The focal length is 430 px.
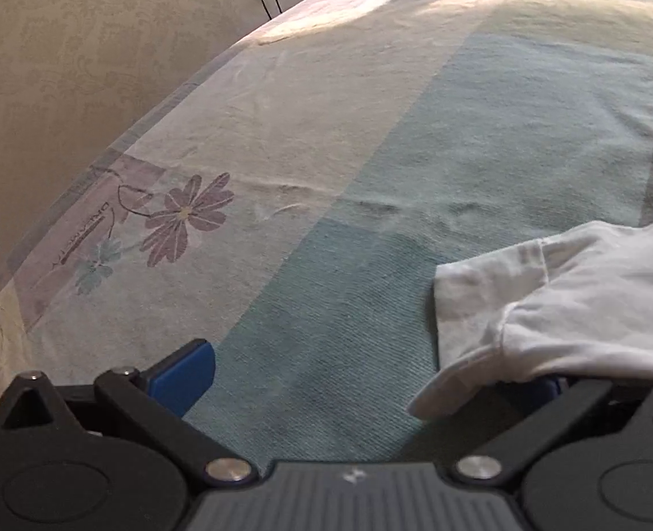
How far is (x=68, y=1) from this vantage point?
835 mm

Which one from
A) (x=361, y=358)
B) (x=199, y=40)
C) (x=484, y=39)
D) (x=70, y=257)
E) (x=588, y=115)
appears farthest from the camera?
(x=199, y=40)

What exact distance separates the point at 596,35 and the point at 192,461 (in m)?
0.38

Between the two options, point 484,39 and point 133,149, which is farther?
point 133,149

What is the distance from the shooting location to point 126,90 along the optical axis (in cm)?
104.8

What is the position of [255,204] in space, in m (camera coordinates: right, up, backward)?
(-0.051, 0.043, -0.303)

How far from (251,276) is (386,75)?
8.54 inches

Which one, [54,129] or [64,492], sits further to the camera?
[54,129]

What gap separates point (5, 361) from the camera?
0.35 m

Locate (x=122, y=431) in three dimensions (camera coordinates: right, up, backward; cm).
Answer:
(-4.4, -3.6, -8.0)

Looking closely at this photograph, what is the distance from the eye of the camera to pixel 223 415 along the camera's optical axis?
200 mm

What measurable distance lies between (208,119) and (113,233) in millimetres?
172

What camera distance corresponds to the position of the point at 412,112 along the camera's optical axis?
0.29 metres

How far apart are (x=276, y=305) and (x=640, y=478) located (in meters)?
0.20

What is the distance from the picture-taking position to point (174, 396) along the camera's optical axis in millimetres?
113

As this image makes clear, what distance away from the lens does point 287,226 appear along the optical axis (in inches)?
10.55

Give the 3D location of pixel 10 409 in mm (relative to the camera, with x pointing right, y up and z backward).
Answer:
(-70, -32, -71)

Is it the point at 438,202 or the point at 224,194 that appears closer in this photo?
the point at 438,202

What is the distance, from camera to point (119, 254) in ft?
1.16

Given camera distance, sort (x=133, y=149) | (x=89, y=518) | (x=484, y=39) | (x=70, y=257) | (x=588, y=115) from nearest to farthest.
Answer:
(x=89, y=518) < (x=588, y=115) < (x=484, y=39) < (x=70, y=257) < (x=133, y=149)

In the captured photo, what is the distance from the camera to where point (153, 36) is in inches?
41.25

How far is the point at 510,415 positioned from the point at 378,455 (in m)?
0.05

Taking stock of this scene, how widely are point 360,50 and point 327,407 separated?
374 millimetres
